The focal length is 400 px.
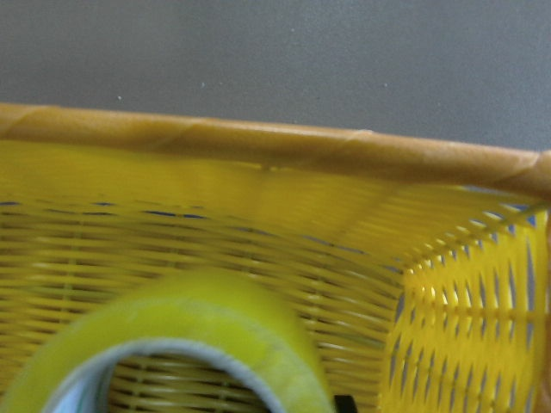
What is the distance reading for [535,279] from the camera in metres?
0.114

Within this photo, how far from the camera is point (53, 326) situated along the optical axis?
0.548ft

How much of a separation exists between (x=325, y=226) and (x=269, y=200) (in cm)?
2.7

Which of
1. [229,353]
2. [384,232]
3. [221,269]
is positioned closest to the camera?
[229,353]

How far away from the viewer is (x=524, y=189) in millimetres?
107

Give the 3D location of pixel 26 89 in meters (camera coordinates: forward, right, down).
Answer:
(0.182, -0.115, -0.053)

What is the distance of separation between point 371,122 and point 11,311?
174mm

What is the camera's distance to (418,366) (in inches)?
5.88

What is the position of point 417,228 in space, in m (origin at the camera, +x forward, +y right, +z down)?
(0.135, 0.048, 0.008)

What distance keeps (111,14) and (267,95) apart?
0.081m

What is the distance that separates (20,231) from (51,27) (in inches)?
3.69

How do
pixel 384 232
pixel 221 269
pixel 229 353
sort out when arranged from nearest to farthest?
pixel 229 353 → pixel 384 232 → pixel 221 269

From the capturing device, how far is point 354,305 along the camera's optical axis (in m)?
0.163

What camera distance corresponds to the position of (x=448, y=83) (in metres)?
0.170

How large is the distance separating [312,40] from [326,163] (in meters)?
0.089

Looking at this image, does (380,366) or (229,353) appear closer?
(229,353)

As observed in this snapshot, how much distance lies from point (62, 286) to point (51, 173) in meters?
0.059

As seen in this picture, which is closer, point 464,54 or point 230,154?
point 230,154

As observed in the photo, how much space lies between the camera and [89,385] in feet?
0.409

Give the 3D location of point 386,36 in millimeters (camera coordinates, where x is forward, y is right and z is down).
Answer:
(172, 48, -73)

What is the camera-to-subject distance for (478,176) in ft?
0.350

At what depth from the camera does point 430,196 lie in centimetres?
11.7

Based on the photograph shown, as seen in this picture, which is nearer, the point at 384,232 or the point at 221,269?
the point at 384,232
